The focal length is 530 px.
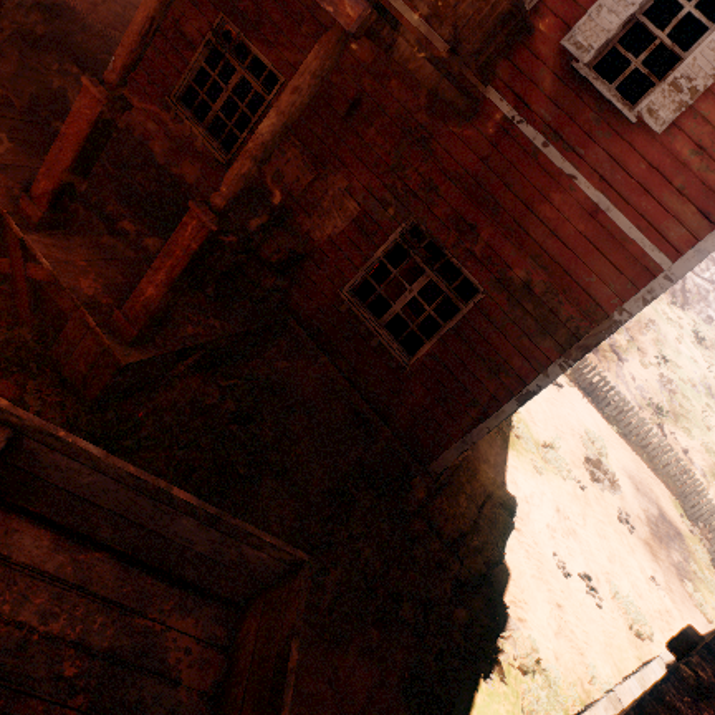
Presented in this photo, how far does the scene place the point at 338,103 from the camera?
6823 mm

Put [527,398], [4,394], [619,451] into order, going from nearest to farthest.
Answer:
[4,394] < [527,398] < [619,451]

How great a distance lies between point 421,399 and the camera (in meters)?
7.25

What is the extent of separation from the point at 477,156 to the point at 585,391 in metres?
16.7

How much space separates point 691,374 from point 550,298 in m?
24.1

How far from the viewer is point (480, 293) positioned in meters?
6.53

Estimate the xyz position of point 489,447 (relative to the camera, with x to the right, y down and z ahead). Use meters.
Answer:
(2.93, 1.95, 11.63)

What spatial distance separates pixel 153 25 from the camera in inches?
184

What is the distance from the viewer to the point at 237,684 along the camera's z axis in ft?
12.8

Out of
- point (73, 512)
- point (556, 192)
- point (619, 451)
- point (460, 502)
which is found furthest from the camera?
point (619, 451)

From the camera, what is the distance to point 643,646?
10290 millimetres

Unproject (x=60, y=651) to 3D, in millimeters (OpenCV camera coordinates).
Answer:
(-1809, 1790, 3522)

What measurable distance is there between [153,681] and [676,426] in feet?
77.5

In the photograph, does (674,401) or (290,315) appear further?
(674,401)

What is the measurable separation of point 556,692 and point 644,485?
1193 cm

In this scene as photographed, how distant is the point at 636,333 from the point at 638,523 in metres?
13.7

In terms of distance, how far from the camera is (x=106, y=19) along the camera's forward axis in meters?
10.9

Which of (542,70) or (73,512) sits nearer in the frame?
(73,512)

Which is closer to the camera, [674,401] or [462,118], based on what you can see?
[462,118]

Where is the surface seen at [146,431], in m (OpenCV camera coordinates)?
(-2.32, 0.80, 6.14)

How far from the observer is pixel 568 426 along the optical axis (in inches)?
641

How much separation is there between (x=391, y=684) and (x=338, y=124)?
6.77 meters

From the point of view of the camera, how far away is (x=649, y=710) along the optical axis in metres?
2.05
